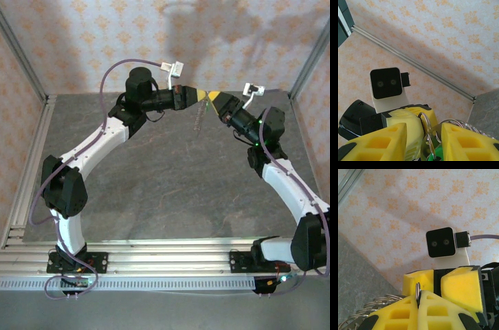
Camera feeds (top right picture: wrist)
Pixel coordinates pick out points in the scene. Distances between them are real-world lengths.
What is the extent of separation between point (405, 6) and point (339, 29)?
265.9cm

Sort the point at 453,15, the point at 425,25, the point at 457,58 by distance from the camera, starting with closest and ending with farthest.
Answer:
the point at 453,15 → the point at 425,25 → the point at 457,58

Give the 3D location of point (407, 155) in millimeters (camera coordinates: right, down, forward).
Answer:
(-10, 68, 118)

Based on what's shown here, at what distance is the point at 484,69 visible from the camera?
0.617m

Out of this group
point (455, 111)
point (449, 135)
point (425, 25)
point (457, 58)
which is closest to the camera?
point (449, 135)

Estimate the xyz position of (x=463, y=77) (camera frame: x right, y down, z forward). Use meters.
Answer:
(0.272, -0.015, 0.778)

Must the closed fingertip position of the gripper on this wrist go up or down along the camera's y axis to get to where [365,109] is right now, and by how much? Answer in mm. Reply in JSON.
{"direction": "down", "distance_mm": 21}

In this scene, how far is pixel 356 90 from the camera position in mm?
795

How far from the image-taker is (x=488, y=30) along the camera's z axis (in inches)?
17.42

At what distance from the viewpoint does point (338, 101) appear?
76.0 centimetres

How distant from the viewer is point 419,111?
146 millimetres

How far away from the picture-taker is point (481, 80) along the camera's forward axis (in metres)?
0.708

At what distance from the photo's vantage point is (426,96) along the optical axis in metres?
0.865

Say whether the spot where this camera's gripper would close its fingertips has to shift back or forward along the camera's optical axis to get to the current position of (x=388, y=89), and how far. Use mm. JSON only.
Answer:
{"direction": "forward", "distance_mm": 91}

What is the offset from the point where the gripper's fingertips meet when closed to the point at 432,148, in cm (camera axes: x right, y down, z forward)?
(0.6, 1.6, 0.4)

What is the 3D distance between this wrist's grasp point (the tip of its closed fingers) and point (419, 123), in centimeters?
1.3

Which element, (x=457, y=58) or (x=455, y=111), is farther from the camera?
(x=455, y=111)

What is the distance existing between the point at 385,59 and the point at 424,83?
310 mm

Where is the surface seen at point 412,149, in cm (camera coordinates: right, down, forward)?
(-0.5, 5.8, 11.2)

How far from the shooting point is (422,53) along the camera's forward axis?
0.776 meters

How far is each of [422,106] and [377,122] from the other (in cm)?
6.0

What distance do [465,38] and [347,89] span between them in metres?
0.698

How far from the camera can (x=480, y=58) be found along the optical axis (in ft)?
1.878

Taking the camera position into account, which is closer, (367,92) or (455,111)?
(367,92)

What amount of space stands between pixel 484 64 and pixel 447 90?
35.8cm

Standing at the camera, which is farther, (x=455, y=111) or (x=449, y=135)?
(x=455, y=111)

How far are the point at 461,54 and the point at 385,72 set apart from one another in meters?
0.513
